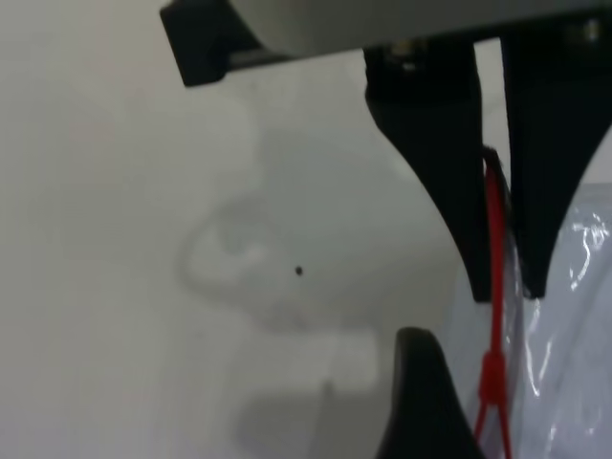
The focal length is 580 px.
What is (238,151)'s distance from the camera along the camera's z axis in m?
0.33

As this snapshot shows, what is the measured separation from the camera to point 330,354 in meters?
0.30

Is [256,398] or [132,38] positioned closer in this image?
[256,398]

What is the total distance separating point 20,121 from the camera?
1.106 feet

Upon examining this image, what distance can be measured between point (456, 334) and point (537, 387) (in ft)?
0.15

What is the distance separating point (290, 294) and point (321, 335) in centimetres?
2.7

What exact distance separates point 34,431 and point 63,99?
183 mm

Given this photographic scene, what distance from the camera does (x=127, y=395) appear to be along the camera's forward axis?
29.1 cm

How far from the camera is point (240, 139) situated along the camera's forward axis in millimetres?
333

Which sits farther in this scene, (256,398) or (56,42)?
(56,42)

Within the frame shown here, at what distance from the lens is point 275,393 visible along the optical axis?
0.959ft

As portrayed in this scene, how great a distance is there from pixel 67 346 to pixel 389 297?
16.6 centimetres

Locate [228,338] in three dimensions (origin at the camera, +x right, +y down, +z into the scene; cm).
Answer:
(-4.3, 5.3, 30.0)

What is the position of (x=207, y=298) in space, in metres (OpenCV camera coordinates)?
(-0.055, 0.033, 0.306)

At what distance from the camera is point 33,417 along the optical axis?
0.29m

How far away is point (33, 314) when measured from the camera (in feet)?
0.99
